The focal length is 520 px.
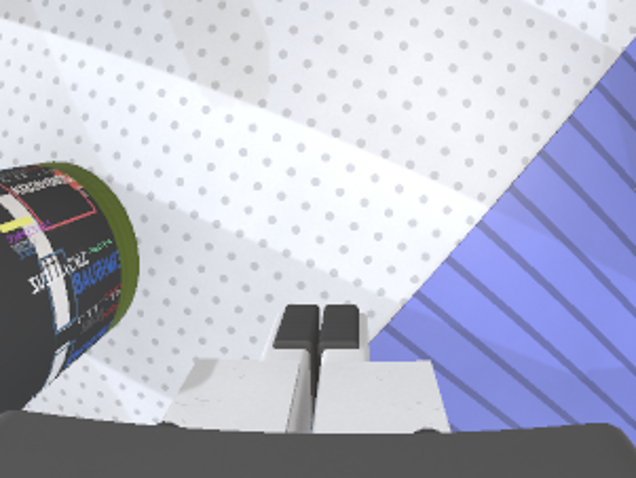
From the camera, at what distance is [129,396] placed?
0.19m

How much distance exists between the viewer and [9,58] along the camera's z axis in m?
0.17

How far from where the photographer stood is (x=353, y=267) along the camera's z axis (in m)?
0.17

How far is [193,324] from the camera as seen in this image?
0.18 metres

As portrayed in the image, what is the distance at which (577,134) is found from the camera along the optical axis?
15.3 centimetres

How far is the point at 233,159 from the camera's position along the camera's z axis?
167 mm

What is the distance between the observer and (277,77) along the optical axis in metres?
0.16

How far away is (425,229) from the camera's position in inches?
6.53

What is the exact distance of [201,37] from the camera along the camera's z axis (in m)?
0.16
